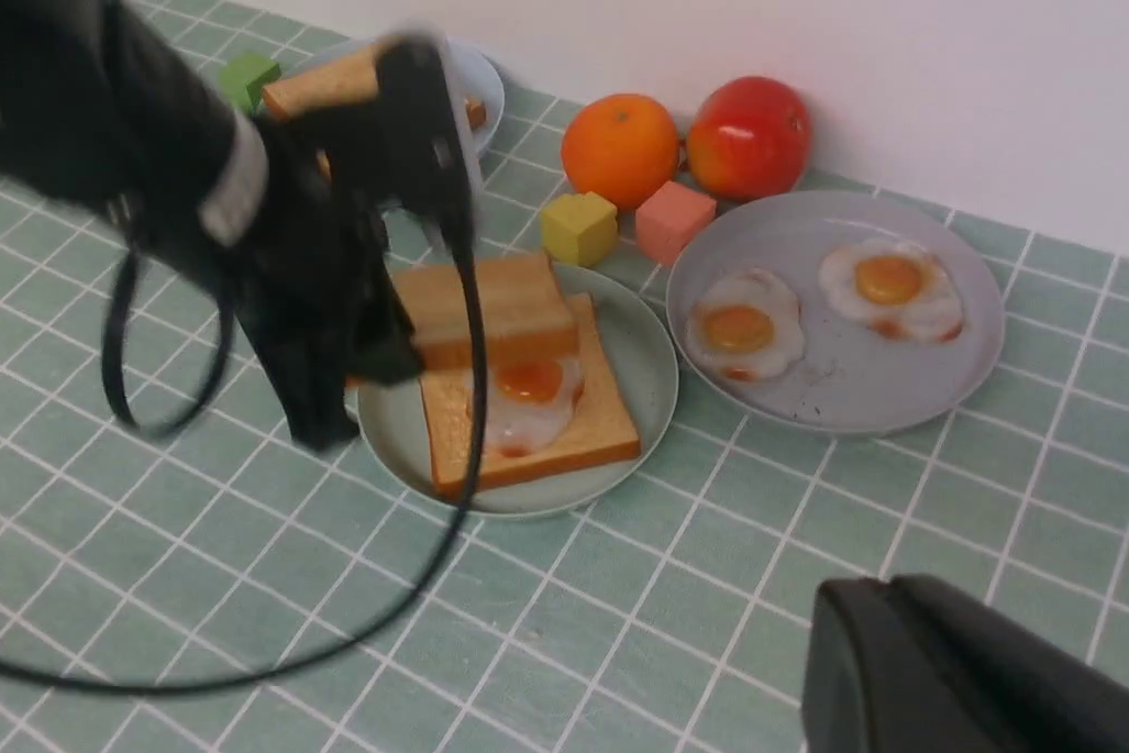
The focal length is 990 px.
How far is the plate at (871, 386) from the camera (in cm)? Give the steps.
Actual span: about 18.8 cm
Edges: (666, 313), (1004, 313)
Span in pixels = 1004 - 666 = 338 px
Depth = focal length * actual span / span in pixels = 990 * 18.8 / 338 = 55.1 cm
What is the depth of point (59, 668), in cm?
53.7
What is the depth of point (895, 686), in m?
0.088
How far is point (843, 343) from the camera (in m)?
0.584
